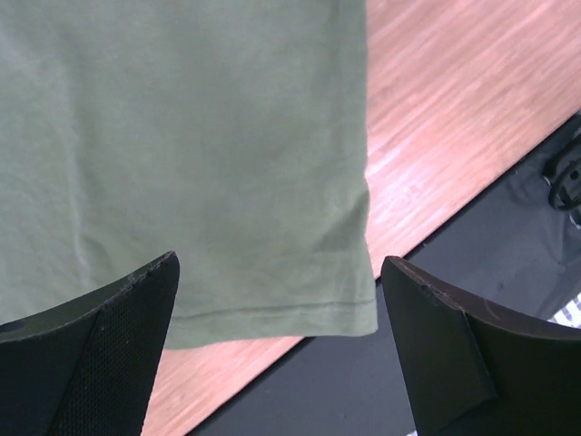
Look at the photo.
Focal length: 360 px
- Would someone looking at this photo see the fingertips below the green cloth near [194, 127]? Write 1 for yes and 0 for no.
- 1
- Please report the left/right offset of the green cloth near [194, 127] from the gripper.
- 5.3 centimeters left
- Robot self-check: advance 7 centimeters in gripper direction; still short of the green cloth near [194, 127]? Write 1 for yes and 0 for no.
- 1
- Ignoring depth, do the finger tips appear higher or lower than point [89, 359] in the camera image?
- higher
